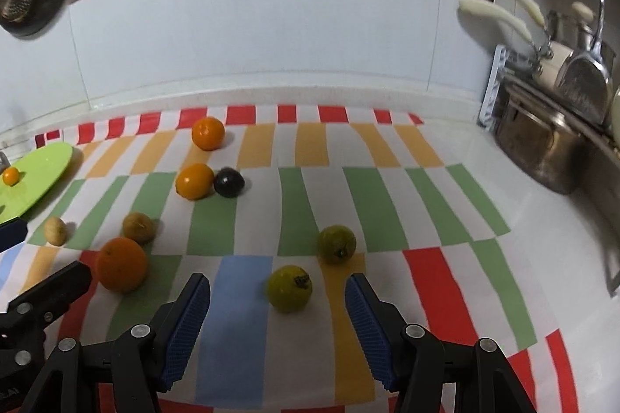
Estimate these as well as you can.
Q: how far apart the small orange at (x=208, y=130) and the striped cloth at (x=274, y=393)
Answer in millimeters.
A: 270 mm
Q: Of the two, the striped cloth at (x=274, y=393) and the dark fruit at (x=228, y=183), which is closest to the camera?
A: the striped cloth
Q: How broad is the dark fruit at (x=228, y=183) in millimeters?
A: 27 mm
